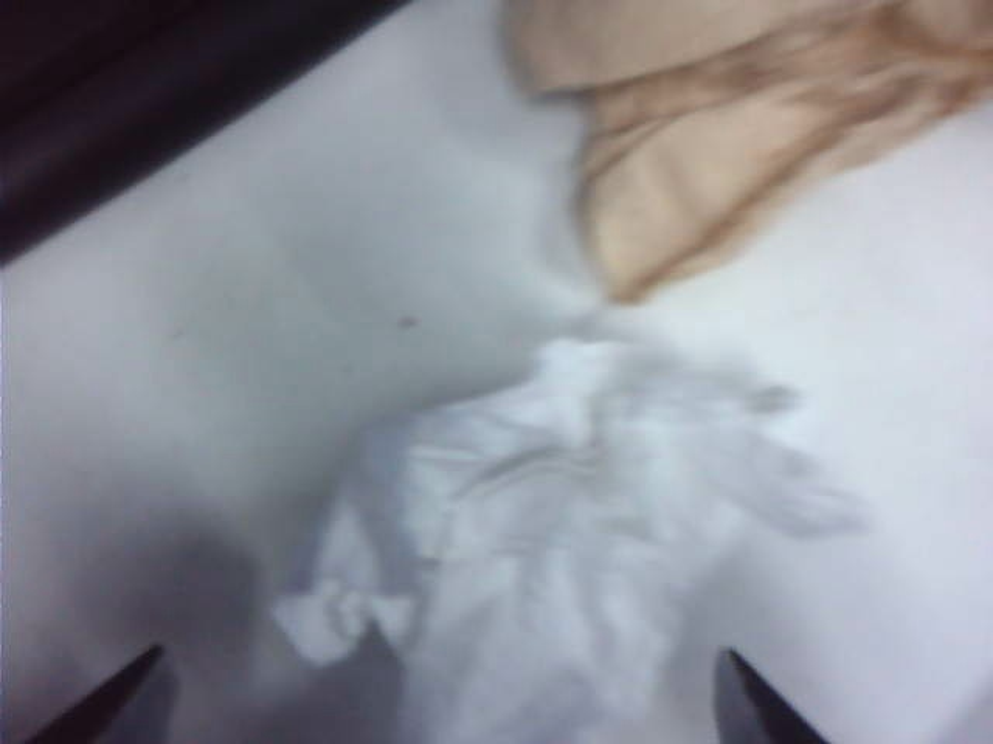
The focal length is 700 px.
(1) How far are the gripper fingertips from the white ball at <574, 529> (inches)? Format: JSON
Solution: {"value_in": 1.8}
